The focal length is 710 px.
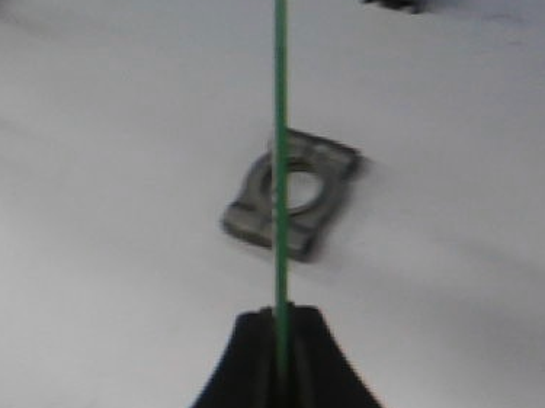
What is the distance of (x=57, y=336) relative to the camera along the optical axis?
29.0cm

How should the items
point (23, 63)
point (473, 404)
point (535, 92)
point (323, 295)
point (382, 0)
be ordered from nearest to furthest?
point (473, 404) < point (323, 295) < point (535, 92) < point (382, 0) < point (23, 63)

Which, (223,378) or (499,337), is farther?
(499,337)

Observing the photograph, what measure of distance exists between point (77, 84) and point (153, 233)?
0.330ft

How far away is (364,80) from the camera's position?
32.9 cm

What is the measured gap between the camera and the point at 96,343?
28.6 cm

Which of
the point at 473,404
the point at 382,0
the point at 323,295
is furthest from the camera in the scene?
the point at 382,0

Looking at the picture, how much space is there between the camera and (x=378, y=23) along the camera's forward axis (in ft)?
1.132

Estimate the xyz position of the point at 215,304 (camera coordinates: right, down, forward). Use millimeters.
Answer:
(-22, 40, 285)

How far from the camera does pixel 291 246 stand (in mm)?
281

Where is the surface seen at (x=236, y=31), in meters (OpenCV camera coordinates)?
(-0.018, -0.088, 0.359)

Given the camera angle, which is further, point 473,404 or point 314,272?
point 314,272

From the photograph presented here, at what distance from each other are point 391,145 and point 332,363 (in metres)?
0.224

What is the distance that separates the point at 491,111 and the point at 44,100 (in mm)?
215

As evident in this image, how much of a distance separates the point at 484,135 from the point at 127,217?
0.518 feet

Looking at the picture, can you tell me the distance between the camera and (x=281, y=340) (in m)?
0.102

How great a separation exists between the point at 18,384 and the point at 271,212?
119mm

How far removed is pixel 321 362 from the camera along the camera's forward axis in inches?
3.75

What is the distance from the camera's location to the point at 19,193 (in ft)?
1.082

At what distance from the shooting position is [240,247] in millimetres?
296

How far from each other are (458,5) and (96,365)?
0.232 m

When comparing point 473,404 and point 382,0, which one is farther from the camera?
point 382,0

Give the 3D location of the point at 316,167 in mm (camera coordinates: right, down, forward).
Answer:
(18, -15, 298)
